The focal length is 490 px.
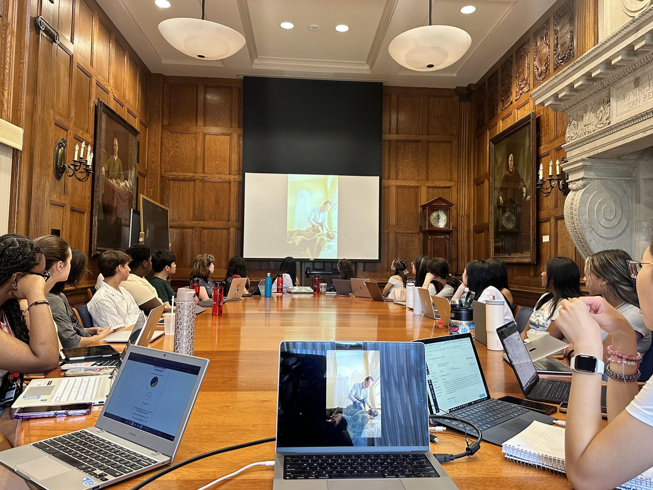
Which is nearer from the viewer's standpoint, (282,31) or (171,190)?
(282,31)

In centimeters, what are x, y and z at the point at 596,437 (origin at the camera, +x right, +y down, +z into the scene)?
(49, 35, 89)

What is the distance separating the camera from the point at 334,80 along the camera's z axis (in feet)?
26.9

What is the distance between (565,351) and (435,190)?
6.61m

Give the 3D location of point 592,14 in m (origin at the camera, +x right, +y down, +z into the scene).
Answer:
(2.68, -2.32, 4.87)

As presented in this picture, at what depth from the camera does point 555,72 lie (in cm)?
561

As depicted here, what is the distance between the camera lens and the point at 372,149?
8256 mm

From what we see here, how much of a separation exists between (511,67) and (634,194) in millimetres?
2997

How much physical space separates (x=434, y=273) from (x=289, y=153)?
4.03 meters

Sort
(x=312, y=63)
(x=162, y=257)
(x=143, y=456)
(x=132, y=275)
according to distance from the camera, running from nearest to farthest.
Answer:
(x=143, y=456) < (x=132, y=275) < (x=162, y=257) < (x=312, y=63)

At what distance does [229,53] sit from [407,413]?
5163mm

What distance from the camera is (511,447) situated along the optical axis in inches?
40.3

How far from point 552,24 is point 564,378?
5377 millimetres

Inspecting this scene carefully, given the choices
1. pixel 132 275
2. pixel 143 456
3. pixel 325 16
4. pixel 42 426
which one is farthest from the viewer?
pixel 325 16

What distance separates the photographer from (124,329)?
111 inches

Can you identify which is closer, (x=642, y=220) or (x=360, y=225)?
(x=642, y=220)

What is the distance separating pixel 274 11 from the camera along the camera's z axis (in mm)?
6253

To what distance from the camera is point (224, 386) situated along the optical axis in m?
1.55

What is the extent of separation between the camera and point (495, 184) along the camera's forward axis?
7294 mm

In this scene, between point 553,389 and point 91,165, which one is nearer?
point 553,389

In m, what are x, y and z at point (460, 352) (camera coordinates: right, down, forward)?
(0.37, 0.29, 1.36)

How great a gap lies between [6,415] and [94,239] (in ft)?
14.2

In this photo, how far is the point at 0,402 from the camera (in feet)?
6.01
